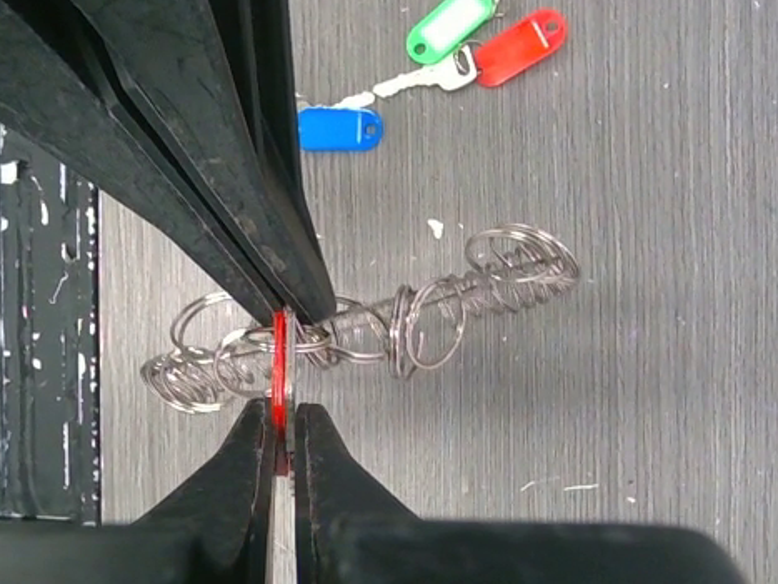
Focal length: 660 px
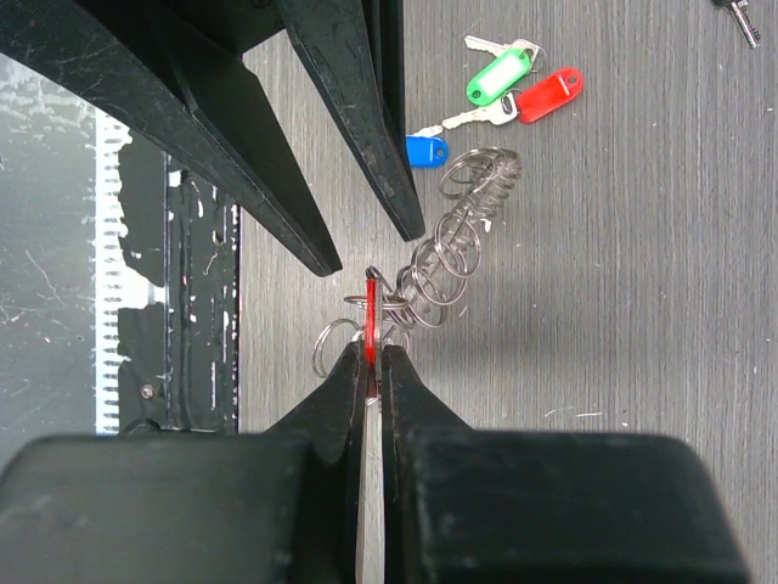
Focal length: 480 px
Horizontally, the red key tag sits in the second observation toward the right.
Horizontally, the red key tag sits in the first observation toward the right.
